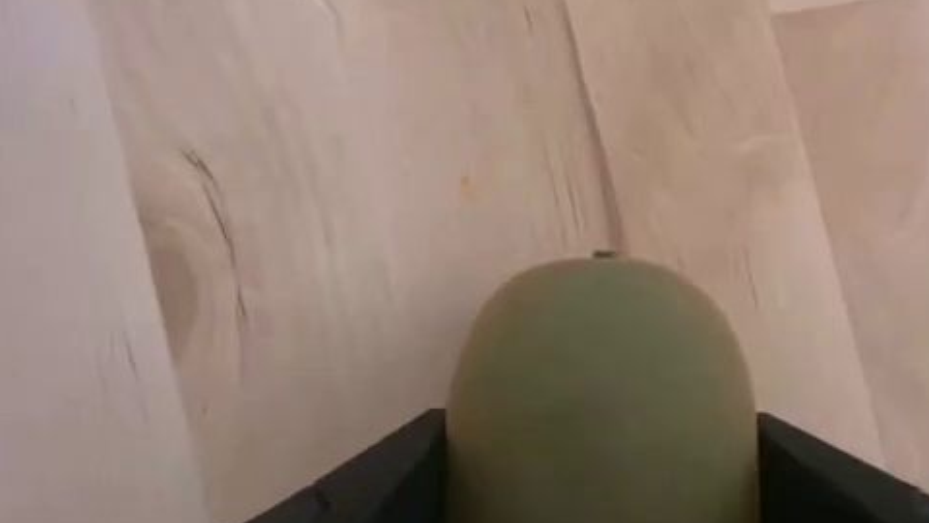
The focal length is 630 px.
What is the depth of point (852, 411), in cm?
13.7
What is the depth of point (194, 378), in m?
0.118
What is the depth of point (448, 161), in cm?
12.7
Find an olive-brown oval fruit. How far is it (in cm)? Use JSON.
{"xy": [602, 409], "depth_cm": 8.2}
